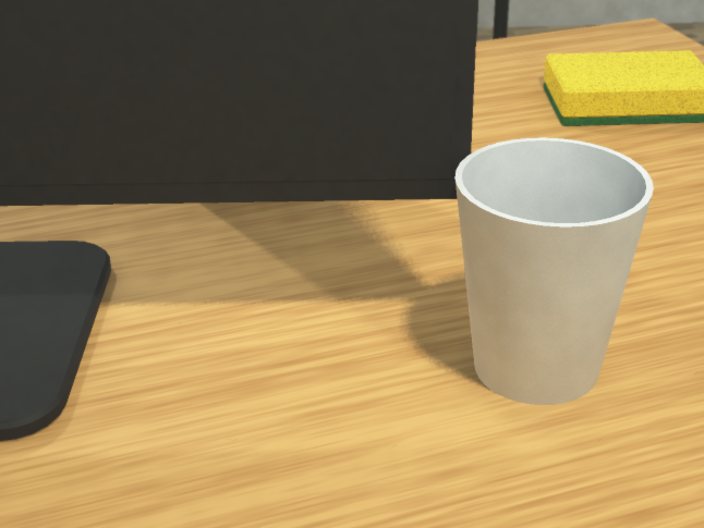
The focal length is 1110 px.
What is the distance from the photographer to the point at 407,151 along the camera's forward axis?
52.1 cm

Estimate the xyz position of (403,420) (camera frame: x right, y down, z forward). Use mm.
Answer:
(24, 73, 516)

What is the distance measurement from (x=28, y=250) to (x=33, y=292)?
0.151ft

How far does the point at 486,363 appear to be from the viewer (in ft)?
1.731

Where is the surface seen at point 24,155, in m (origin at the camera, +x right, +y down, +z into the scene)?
(-0.153, -0.051, 0.521)

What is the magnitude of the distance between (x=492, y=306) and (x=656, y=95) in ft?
1.156

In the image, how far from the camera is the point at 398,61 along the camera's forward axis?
49.8 centimetres

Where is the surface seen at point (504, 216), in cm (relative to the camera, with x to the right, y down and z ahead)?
(6.4, -2.0, 46.8)

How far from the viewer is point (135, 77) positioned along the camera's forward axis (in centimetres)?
50.1

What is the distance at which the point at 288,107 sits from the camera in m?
0.509

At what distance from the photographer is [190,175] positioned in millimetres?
527

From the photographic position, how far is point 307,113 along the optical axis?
0.511 metres

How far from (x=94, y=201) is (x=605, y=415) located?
26.3 centimetres

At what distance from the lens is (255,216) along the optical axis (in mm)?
689

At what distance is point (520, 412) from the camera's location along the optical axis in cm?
52.0
